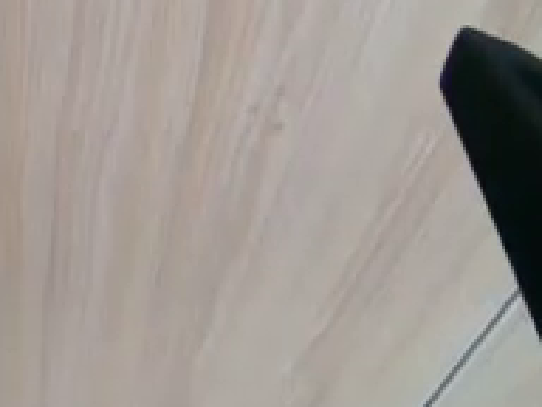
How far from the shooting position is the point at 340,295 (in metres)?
0.730

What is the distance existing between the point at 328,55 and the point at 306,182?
0.115 m

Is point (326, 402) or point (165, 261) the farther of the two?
point (326, 402)

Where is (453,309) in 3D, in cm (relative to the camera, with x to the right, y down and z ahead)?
(13.2, 7.7, 77.9)

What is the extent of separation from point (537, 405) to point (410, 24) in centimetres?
56.7

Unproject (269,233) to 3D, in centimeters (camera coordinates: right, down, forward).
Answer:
(-0.2, 1.8, 64.0)

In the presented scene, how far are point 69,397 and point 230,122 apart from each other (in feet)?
1.218

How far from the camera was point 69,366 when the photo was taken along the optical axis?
75.3cm

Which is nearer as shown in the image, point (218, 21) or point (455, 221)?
point (218, 21)

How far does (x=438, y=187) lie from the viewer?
63.2cm

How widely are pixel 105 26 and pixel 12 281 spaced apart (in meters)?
0.247

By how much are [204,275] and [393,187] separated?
14.3 centimetres

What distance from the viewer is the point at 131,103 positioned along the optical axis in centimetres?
50.4

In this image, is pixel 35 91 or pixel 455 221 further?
pixel 455 221

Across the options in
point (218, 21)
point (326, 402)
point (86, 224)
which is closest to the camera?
point (218, 21)

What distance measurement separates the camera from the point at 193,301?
27.41 inches

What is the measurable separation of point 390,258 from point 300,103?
0.649 feet

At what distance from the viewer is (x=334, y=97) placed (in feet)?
1.759

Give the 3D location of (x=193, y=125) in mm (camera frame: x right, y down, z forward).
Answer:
(-42, -43, 529)

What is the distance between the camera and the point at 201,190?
584 millimetres

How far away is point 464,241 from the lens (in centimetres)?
69.7

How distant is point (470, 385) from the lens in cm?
90.9

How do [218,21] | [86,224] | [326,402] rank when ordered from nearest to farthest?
1. [218,21]
2. [86,224]
3. [326,402]
